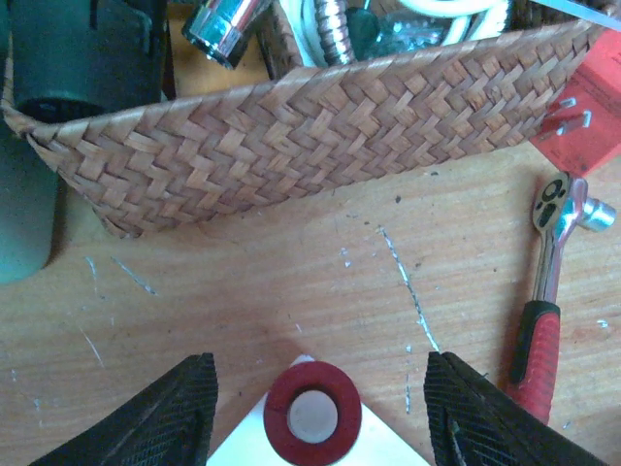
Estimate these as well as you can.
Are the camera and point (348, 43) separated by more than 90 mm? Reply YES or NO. YES
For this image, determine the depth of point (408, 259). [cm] Point (408, 259) sits about 21 cm away.
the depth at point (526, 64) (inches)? It's 7 in away.
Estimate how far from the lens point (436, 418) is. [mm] 86 mm, roughly.
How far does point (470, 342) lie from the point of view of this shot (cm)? Close to 19 cm.
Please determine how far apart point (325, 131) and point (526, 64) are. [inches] Around 4 in, point to point.
